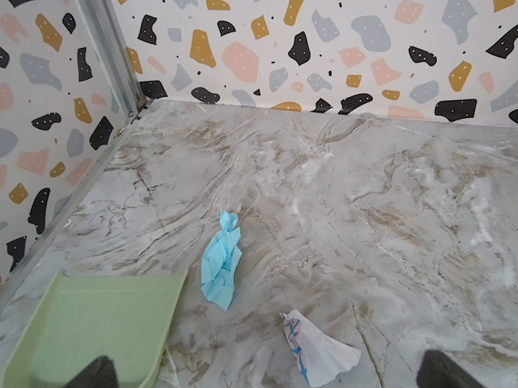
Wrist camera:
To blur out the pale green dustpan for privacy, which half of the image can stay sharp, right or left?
right
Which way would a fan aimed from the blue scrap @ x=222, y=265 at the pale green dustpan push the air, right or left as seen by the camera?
left
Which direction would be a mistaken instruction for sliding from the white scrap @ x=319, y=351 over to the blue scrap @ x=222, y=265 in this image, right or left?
right
